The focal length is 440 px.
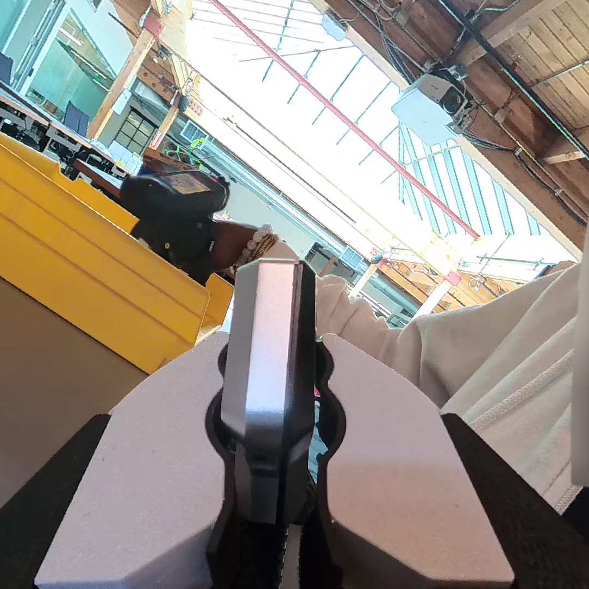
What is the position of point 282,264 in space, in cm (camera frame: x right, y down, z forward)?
(-0.3, -0.5, 9.4)

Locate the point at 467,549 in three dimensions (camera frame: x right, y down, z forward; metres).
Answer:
(0.026, 0.039, 0.062)

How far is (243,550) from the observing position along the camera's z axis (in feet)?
0.279

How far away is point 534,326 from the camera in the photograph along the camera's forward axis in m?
0.364

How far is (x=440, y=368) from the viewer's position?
1.421 feet

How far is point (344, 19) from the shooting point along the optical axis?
429.2cm

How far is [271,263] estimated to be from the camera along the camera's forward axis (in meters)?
0.094

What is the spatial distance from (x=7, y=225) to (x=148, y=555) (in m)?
0.420

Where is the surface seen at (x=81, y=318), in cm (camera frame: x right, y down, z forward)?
(-19.7, 2.5, 40.0)

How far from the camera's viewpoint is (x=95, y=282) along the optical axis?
395mm

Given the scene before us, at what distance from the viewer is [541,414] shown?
27.5 cm

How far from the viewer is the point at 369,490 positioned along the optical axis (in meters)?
0.072

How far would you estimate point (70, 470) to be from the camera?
0.074 metres
